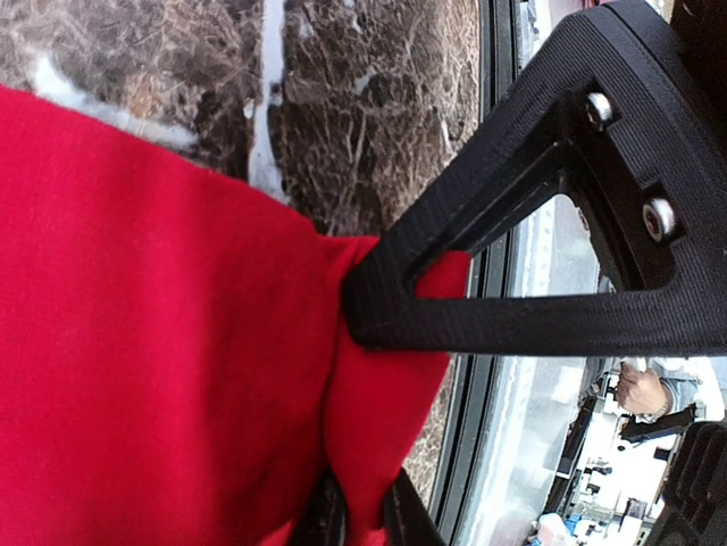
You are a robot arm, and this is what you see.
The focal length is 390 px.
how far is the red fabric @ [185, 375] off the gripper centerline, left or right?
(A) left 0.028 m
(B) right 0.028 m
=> A
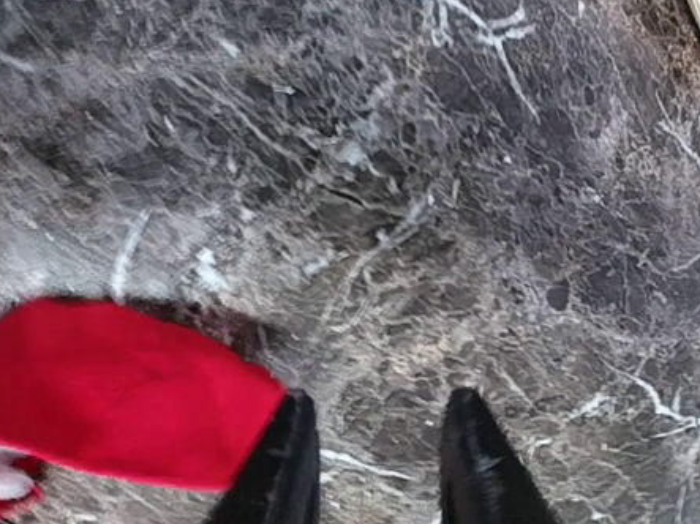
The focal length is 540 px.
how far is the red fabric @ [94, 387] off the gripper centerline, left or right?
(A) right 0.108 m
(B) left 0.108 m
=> B
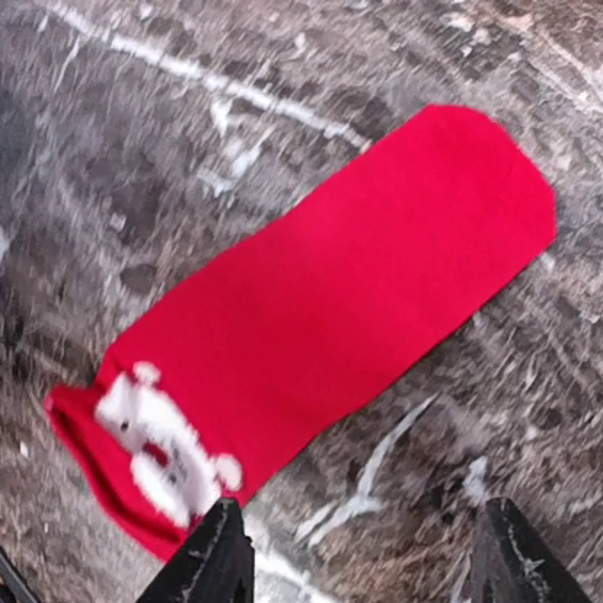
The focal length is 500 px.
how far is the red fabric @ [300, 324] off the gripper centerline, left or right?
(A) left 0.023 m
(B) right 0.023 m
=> A
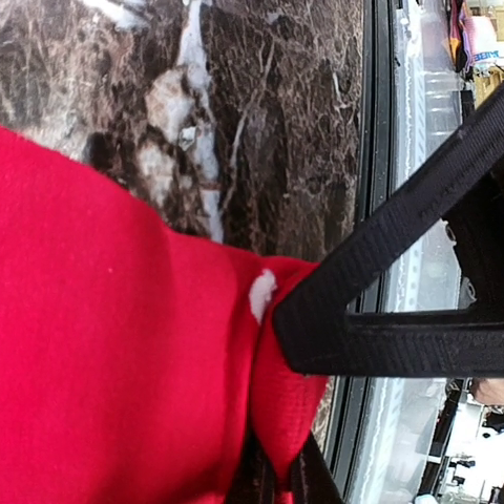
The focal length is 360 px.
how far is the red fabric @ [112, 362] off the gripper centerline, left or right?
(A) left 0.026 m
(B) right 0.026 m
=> A
